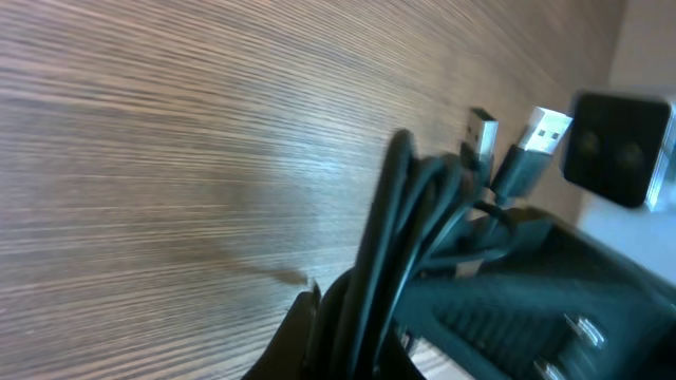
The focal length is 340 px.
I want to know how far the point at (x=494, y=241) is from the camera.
roughly 140 mm

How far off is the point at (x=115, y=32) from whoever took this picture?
roughly 151 mm

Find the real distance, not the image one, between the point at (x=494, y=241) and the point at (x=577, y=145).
roughly 59 mm

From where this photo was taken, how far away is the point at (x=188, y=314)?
roughly 197 mm

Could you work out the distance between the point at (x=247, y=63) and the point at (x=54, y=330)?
roughly 162 mm

